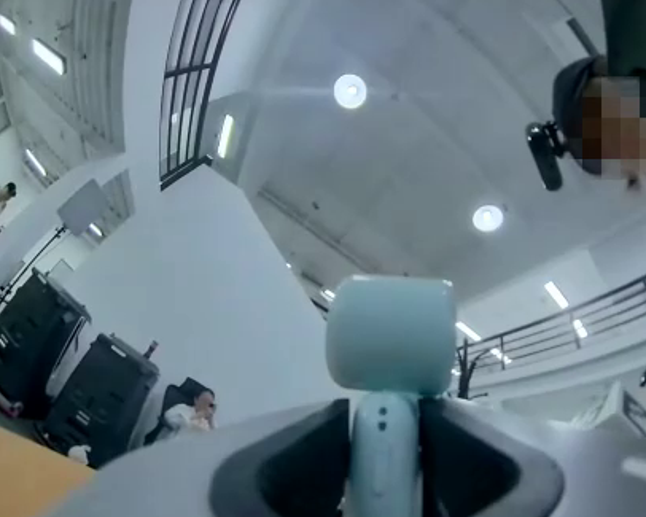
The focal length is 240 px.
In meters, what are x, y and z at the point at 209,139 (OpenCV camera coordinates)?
(-2.237, -2.304, 4.426)

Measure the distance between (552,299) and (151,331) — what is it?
6553 millimetres

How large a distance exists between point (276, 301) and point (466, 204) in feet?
11.787

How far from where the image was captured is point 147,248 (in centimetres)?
231.0

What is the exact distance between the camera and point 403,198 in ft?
14.331

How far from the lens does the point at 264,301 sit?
268.1 cm

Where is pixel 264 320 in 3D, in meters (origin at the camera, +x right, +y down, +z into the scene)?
(-0.639, 0.659, 2.570)

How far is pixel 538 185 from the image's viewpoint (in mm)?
2939

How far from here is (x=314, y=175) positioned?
194.65 inches

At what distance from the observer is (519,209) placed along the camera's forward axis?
3.322m

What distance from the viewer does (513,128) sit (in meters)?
2.752

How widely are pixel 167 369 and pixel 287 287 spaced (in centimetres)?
153.2

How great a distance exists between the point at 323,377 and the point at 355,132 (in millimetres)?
3901

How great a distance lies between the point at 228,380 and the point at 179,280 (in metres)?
1.087

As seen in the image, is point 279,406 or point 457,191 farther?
point 457,191

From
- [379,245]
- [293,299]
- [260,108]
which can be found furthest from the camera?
[379,245]

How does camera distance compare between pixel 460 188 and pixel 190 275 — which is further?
pixel 460 188

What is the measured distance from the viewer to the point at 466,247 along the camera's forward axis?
14.009 feet

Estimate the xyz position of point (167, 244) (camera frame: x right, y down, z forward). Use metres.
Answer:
(-1.645, -0.175, 2.440)

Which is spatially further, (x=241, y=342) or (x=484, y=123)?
(x=484, y=123)

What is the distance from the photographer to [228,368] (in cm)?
215.2

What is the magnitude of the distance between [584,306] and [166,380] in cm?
492.1

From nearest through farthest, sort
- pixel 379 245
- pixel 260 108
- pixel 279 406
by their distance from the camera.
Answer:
pixel 279 406
pixel 260 108
pixel 379 245
